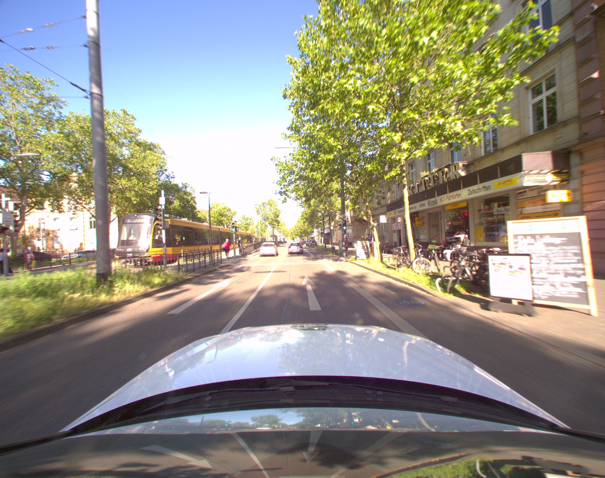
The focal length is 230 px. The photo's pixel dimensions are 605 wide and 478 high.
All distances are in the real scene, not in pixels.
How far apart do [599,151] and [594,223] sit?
91.0 inches

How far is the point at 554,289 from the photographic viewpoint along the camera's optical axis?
4.56 m

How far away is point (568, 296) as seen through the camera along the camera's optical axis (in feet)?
14.5

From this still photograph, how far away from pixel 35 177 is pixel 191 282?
2908 centimetres

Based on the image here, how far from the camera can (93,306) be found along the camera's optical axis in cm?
492

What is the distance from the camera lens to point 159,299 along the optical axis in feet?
19.8

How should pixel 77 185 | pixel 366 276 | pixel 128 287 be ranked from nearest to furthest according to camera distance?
pixel 128 287
pixel 366 276
pixel 77 185

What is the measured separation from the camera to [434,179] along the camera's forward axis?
13.6 m

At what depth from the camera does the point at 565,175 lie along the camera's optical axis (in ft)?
26.9

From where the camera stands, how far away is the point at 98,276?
6713 mm

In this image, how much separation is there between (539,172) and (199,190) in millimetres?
15634

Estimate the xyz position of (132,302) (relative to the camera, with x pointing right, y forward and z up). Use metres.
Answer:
(-4.43, 5.74, -1.61)

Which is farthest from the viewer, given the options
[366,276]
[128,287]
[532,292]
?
[366,276]

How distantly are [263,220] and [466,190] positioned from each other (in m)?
42.0

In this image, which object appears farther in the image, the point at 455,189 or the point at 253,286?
the point at 455,189

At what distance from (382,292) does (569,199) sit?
8.13 m

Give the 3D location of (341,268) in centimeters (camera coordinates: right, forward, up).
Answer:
(182, 1196, -163)

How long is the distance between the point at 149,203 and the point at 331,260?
31380 millimetres

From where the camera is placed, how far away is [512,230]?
516cm

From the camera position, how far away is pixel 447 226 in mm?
14790

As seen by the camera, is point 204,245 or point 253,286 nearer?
point 253,286

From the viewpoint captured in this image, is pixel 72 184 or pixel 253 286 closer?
pixel 253 286

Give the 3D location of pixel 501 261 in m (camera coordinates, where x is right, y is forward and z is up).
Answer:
(4.03, 4.67, -0.48)
